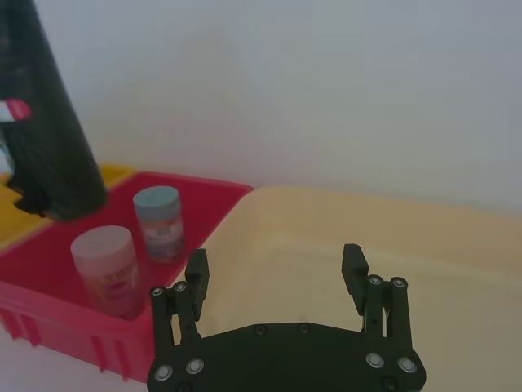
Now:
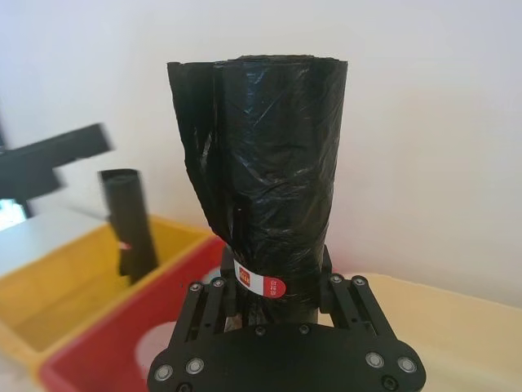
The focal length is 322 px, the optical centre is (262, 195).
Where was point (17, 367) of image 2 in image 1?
out of view
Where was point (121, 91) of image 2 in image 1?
hidden
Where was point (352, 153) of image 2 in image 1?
[265, 82]
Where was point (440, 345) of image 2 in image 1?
[338, 238]
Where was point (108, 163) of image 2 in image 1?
hidden
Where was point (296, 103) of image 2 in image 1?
moved
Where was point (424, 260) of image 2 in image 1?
[325, 174]
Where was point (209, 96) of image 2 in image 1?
moved
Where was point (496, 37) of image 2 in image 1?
out of view
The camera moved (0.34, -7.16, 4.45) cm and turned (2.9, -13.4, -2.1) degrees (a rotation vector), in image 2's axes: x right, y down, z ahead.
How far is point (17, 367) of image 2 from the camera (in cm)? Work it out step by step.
Same point in image 1: out of view, so can't triangulate
Depth ≈ 35.3 cm
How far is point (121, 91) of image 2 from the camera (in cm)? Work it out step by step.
Same point in image 1: hidden, so can't triangulate
Depth ≈ 49.5 cm
